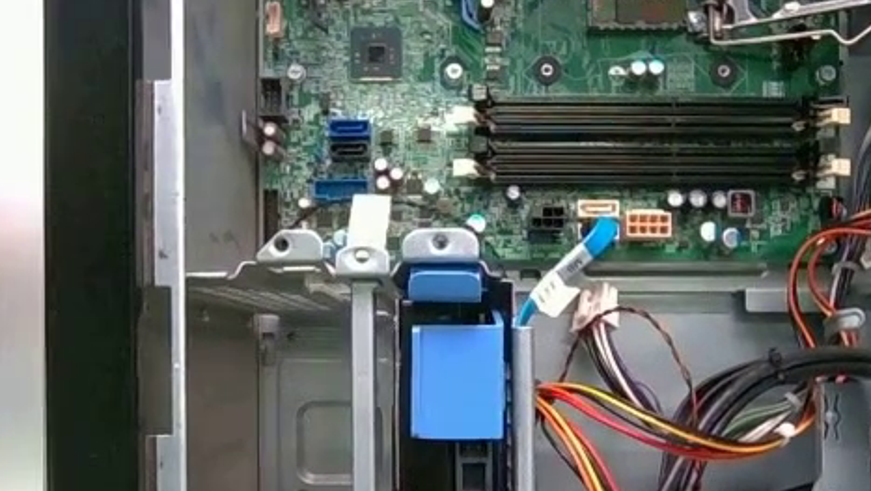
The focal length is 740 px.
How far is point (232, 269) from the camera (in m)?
0.269
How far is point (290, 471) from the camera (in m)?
0.321
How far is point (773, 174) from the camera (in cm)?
30.4
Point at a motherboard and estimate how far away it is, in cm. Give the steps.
Pixel: (502, 66)
Edge pixels: (260, 82), (840, 82)
Size in the image = 840 − 260 = 580 px
Actual size ≈ 24.1 cm
Distance = focal length × actual size / size in the image = 740 × 24.1 / 580 = 30.7 cm
